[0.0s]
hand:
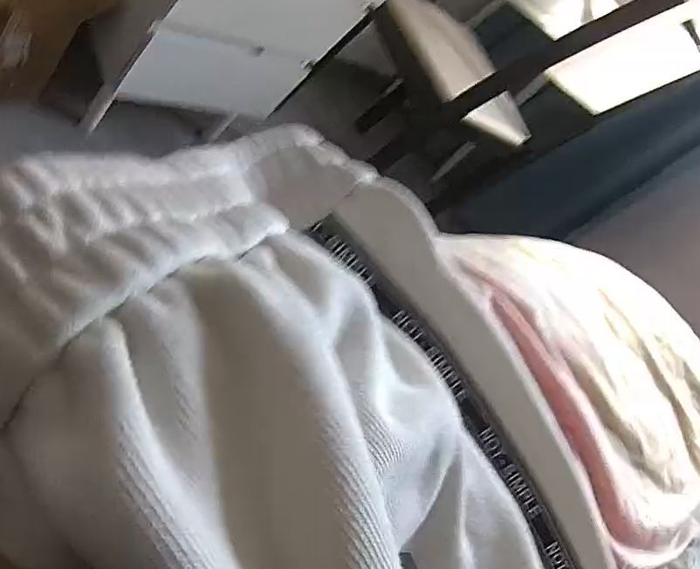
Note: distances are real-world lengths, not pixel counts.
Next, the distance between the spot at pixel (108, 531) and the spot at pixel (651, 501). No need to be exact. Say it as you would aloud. Four hundred fifty-six millimetres
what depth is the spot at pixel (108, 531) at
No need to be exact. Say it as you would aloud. Seventy-seven millimetres
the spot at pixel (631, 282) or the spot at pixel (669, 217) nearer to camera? The spot at pixel (631, 282)
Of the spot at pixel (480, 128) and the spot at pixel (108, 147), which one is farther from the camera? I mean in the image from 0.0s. The spot at pixel (480, 128)
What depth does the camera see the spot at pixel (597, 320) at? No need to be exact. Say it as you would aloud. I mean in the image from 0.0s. Five hundred twenty-seven millimetres
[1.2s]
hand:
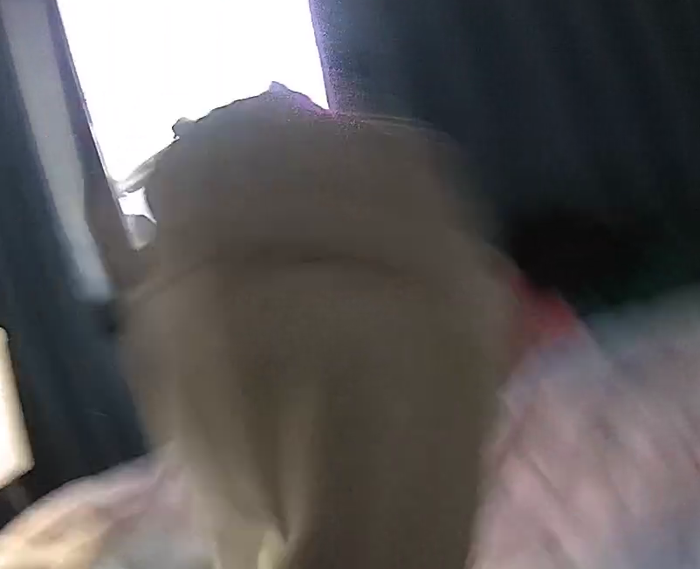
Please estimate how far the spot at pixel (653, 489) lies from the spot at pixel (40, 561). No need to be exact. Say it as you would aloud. Five hundred sixty-four millimetres
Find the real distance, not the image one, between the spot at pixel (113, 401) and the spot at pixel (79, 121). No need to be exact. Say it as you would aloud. Eight hundred seventy-one millimetres
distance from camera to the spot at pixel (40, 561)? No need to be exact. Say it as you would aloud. Five hundred fifty-three millimetres
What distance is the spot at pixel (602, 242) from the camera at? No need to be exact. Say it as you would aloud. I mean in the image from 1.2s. One thousand two hundred ninety-one millimetres
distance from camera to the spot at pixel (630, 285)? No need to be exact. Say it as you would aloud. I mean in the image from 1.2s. One thousand one hundred seventy millimetres
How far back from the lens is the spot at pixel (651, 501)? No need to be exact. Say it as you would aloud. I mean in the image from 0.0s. Four hundred thirty-one millimetres
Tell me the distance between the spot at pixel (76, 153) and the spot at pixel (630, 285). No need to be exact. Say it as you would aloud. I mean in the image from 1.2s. One thousand five hundred ninety-seven millimetres
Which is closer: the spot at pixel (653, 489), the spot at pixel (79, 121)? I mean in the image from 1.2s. The spot at pixel (653, 489)
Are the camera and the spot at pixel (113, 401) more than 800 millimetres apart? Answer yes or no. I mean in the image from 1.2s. Yes
